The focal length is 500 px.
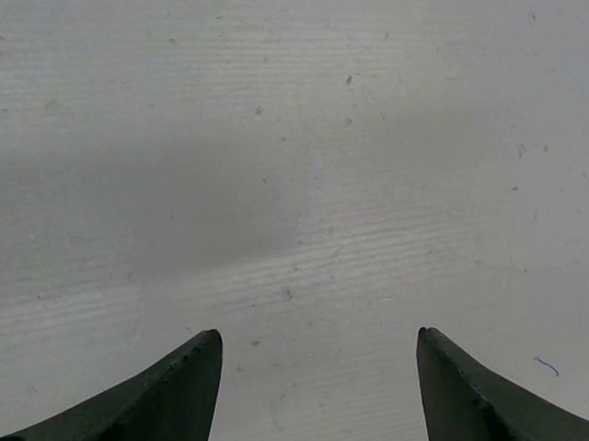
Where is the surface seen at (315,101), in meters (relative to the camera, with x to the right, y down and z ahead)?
(0.010, -0.054, 0.232)

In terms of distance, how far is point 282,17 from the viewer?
223 mm

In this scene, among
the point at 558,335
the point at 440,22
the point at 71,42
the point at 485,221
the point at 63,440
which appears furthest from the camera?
the point at 558,335

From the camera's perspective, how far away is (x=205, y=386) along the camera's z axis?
0.130m

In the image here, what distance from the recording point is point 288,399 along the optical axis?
0.257 metres

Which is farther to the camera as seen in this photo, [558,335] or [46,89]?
[558,335]

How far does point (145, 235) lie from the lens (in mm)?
229

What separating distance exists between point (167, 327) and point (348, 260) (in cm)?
9.2

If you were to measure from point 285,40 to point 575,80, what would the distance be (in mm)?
155

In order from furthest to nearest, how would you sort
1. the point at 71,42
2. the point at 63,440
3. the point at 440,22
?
the point at 440,22 → the point at 71,42 → the point at 63,440

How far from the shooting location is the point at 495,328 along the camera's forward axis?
0.273 m

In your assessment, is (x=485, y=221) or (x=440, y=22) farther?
(x=485, y=221)

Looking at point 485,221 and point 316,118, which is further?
point 485,221

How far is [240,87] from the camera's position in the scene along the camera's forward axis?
22.5 cm

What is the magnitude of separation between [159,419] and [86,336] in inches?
5.96

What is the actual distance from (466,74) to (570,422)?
20.2cm

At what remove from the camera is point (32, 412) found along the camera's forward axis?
0.234 metres

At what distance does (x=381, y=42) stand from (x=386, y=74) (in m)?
0.014

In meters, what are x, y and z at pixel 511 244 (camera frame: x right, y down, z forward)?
(0.120, 0.013, 0.265)

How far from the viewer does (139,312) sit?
23.4cm

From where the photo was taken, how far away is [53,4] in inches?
8.17

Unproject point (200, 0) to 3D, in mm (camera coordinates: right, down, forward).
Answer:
(-38, -90, 216)
